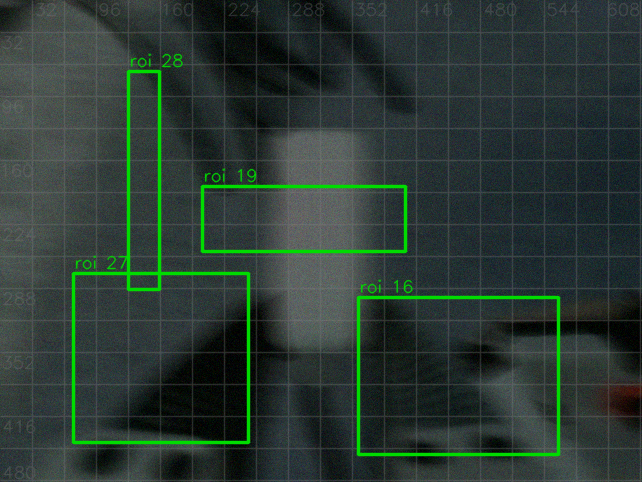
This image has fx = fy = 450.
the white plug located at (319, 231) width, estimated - 2.3 centimeters
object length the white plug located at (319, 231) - 5.3 centimeters
